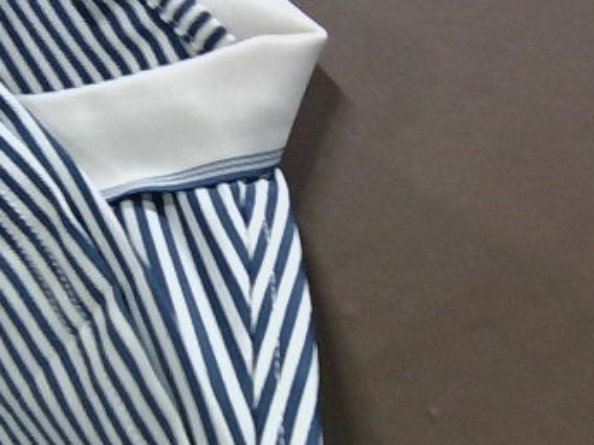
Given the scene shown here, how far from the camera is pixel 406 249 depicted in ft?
0.794

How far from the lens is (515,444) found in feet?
0.764

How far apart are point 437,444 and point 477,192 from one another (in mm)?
75

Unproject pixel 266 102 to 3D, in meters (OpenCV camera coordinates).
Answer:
(-0.009, -0.036, 0.242)

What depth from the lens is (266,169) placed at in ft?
0.810

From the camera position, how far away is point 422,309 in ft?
0.787

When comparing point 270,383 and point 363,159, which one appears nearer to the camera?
point 270,383

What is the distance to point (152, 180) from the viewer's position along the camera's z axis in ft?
0.806

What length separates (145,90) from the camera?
245 millimetres

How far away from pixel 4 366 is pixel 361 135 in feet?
0.435

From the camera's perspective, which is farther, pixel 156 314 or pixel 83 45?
pixel 83 45

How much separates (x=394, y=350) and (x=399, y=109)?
0.240 ft

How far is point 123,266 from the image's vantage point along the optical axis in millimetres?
231

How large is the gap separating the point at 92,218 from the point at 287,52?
0.076 meters

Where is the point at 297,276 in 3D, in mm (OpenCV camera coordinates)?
(0, 16, 235)

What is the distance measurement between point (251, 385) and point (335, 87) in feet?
0.317

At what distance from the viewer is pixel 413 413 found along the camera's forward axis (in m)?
0.237

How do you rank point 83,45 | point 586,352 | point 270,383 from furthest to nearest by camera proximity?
point 83,45
point 586,352
point 270,383

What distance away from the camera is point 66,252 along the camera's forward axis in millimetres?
236

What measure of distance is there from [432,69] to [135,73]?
9.1 cm

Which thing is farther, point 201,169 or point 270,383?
point 201,169

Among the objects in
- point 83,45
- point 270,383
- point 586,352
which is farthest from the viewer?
point 83,45

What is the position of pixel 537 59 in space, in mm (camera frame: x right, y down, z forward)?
(71, -48, 244)
